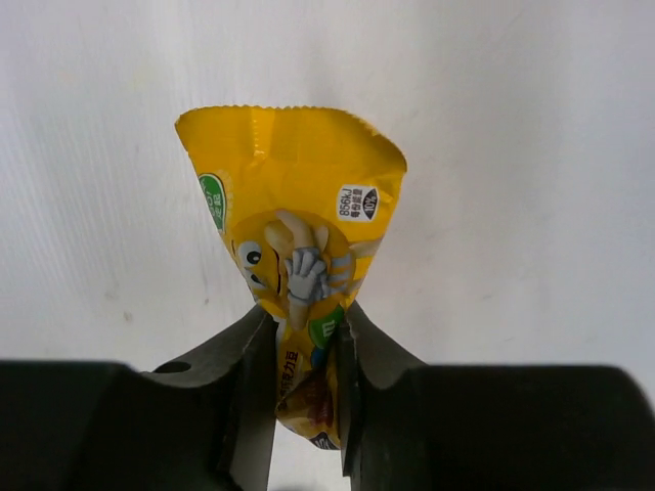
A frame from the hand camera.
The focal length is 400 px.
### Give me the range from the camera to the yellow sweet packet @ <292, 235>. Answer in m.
0.098

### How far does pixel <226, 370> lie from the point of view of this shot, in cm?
7.1

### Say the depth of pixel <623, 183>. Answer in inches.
8.4

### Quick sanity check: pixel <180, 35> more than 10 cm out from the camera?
Yes.

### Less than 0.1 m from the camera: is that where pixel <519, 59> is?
No.

